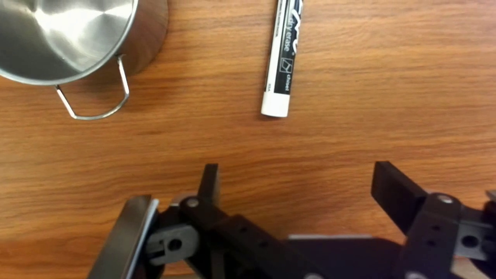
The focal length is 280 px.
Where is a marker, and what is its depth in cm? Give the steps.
Pixel: (288, 12)
Endpoints: (270, 55), (294, 59)
Span in pixels = sqrt((294 - 270)^2 + (59 - 55)^2) = 24 px
Real span ≈ 1.7 cm
Depth = focal length * real span / span in pixels = 280 * 1.7 / 24 = 19.8 cm
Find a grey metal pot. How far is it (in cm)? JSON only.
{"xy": [66, 36], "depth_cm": 20.1}
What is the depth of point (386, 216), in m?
0.236
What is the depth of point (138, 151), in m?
0.220
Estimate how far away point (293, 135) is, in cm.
22.1
